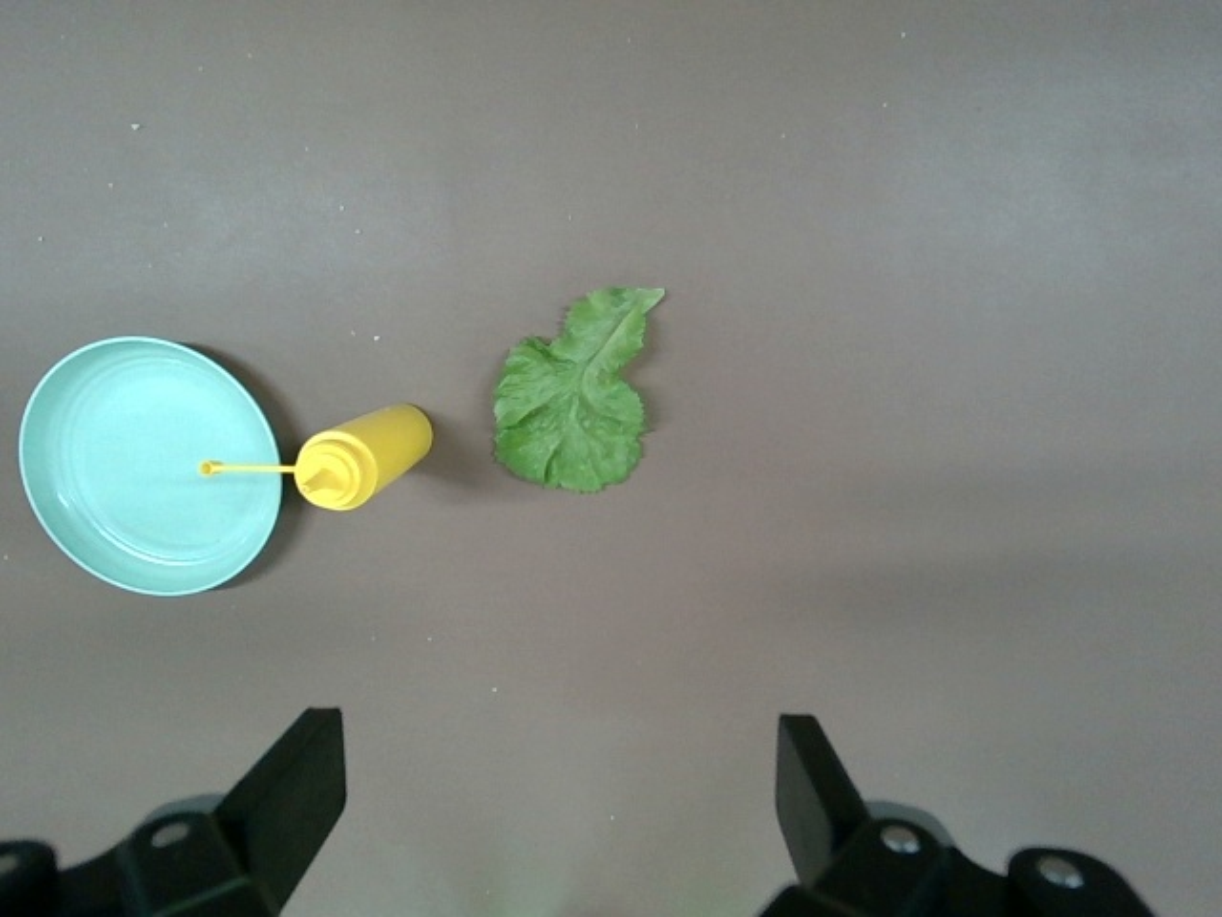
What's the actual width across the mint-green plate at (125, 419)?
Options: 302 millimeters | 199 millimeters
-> 199 millimeters
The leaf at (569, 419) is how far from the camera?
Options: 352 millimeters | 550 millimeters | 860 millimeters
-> 550 millimeters
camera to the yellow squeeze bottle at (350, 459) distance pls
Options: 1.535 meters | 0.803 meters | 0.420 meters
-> 0.420 meters
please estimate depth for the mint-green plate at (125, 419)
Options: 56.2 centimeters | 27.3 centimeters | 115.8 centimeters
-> 56.2 centimeters
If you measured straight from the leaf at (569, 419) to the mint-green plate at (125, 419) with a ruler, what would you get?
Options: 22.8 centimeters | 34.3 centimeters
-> 34.3 centimeters
